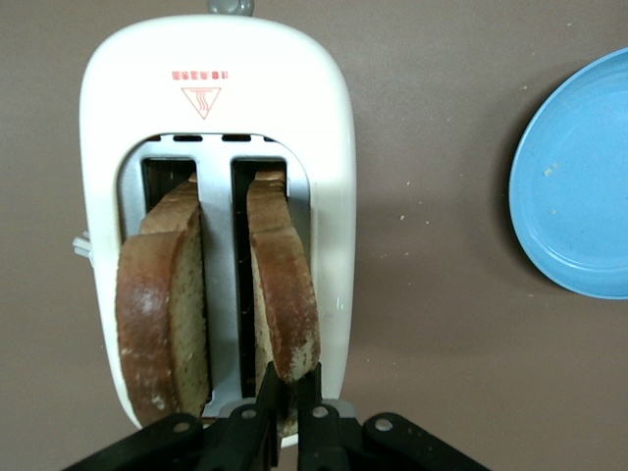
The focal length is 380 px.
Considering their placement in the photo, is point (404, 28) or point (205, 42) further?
point (404, 28)

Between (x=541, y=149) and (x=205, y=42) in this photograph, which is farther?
(x=541, y=149)

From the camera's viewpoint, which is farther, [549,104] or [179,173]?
[549,104]

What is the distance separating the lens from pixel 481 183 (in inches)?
12.70

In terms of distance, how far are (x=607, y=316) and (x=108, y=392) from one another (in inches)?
19.39

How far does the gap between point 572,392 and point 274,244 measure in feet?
1.241

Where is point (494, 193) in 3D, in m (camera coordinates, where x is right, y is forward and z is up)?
(0.151, 0.324, 0.039)

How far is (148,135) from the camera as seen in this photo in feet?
0.548

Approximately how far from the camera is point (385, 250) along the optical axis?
1.117 ft

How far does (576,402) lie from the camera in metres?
0.369

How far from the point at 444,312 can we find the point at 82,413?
385mm

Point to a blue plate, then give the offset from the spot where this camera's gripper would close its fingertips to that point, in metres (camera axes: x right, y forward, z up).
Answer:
[578, 187], offset (0.227, 0.148, 0.105)

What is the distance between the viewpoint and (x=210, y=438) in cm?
11.1

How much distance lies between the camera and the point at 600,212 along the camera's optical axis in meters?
0.316

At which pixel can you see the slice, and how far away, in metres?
(285, 294), 0.131 metres

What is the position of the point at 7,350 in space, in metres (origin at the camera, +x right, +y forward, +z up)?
(-0.314, 0.382, -0.113)

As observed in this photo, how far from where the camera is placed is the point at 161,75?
6.25 inches

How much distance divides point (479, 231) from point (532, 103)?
11.1 centimetres

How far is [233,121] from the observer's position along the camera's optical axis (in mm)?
164
